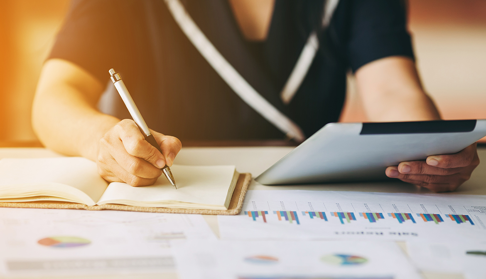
The estimated length of the silver pen at [138, 118] is 0.13m.
Along the camera's viewing axis, the silver pen at [138, 118] is 0.43m out.
